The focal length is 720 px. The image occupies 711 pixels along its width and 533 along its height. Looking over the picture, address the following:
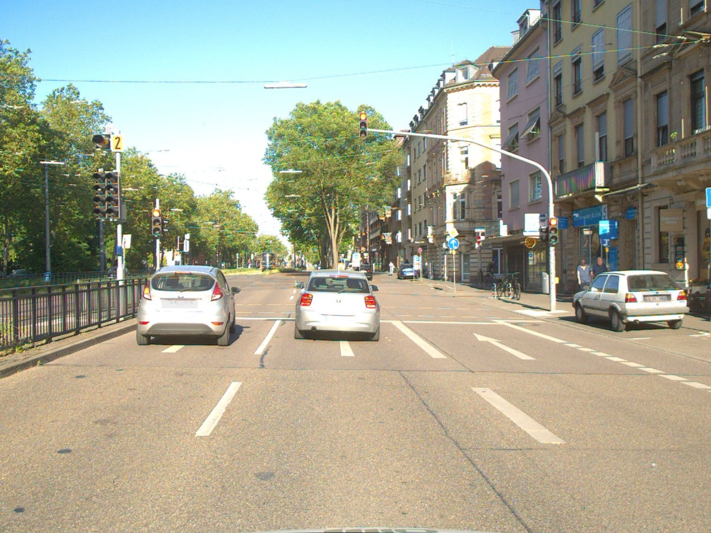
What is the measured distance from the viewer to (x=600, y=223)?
27.8 m

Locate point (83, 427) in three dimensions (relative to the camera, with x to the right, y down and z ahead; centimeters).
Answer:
(-250, 141, 655)

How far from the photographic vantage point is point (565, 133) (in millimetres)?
33255

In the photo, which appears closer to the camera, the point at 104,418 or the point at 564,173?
the point at 104,418

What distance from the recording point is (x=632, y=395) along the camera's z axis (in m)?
9.21

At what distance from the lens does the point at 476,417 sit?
7.67m

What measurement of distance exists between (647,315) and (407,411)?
11.6 meters

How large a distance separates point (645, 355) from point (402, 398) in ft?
22.7

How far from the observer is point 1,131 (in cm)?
5098

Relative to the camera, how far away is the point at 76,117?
6934 cm

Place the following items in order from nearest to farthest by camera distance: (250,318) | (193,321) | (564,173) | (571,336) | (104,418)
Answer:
1. (104,418)
2. (193,321)
3. (571,336)
4. (250,318)
5. (564,173)

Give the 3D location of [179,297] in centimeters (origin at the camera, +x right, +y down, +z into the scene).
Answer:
(-315, 53, 1281)

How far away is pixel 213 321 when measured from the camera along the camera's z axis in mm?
12859

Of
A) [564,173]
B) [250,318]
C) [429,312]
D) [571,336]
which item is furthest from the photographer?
[564,173]

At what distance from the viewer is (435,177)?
229 feet

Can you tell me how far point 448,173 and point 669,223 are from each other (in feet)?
125

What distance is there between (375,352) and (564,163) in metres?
23.2

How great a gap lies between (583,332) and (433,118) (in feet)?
173

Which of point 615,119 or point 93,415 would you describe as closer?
point 93,415

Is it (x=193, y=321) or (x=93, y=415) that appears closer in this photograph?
(x=93, y=415)

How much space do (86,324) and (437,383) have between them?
25.9 ft

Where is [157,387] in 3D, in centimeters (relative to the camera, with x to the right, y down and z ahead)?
(-247, 143, 890)

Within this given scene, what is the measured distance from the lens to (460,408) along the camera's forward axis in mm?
8015
